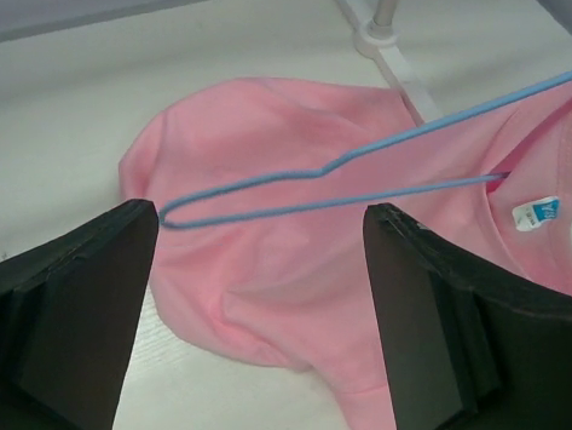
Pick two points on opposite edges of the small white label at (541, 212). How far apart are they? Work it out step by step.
Real size: about 2.7 cm
Edges: (514, 221), (559, 208)
Apparent size = sqrt((559 - 514)^2 + (221 - 208)^2) = 47 px
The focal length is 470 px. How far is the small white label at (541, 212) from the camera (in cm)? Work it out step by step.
Depth = focal length * real size / apparent size = 470 * 2.7 / 47 = 27.0 cm
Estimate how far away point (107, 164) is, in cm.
51.4
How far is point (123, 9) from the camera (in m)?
0.66
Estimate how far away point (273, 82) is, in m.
0.58
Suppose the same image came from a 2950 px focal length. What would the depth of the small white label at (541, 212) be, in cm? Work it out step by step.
Depth = focal length * real size / apparent size = 2950 * 2.7 / 47 = 169.5 cm
